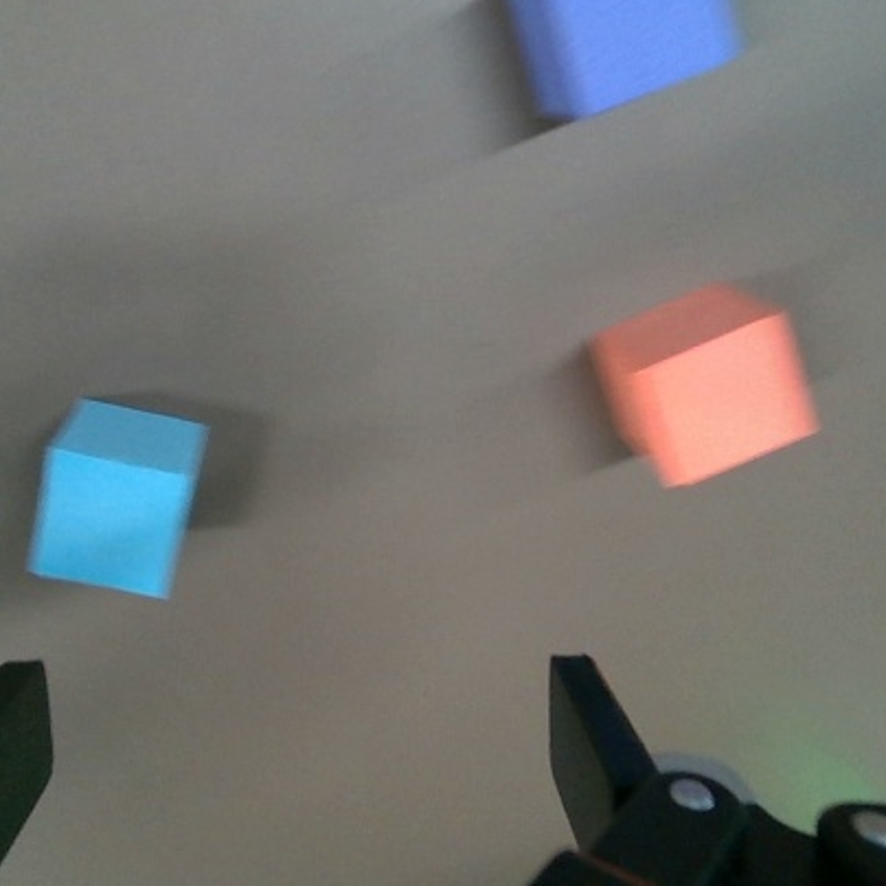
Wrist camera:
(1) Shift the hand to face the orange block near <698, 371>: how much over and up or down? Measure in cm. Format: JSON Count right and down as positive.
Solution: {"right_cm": 15.8, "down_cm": -3.3}
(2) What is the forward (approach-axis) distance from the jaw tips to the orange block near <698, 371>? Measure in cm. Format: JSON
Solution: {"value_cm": 19.9}
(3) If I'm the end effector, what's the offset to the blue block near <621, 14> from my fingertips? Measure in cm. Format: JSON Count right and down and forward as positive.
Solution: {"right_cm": 10.9, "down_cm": -16.9, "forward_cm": 16.4}
